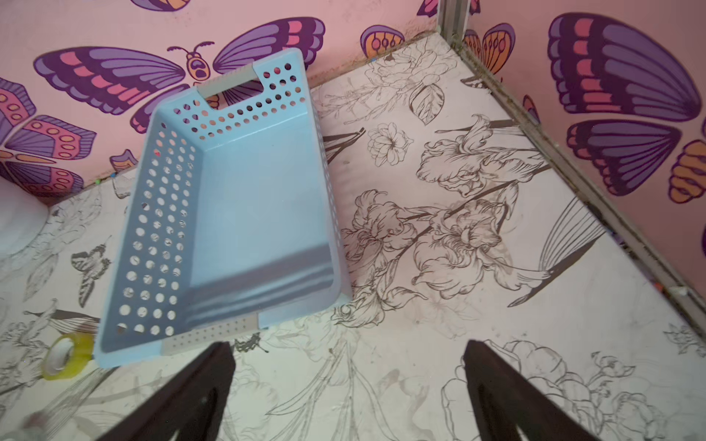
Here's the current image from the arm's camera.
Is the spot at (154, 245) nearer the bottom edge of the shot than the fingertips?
no
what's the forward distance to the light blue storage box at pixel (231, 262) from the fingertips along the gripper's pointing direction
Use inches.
7.1 in
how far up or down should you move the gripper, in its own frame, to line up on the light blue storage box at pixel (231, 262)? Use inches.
3.6 in down
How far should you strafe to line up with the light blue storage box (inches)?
5.5 in to the left
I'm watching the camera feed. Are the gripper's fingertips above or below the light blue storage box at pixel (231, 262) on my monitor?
below
